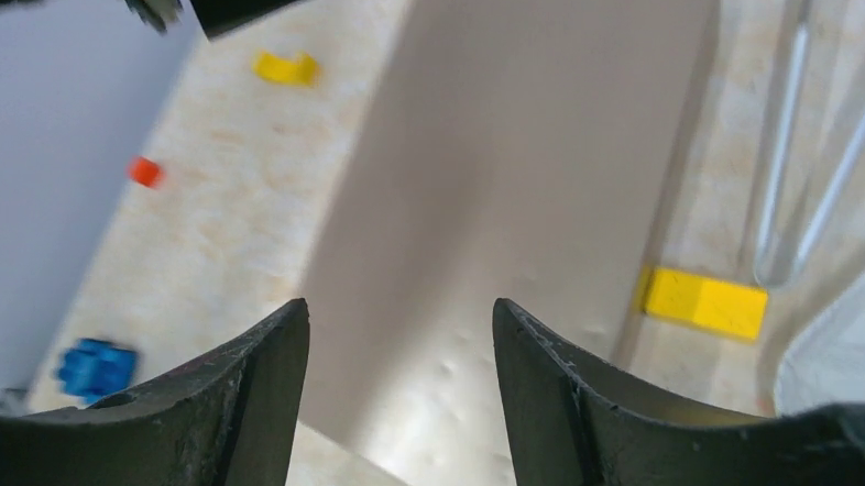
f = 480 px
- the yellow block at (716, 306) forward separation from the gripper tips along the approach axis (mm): 46
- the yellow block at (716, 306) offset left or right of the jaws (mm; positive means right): 154
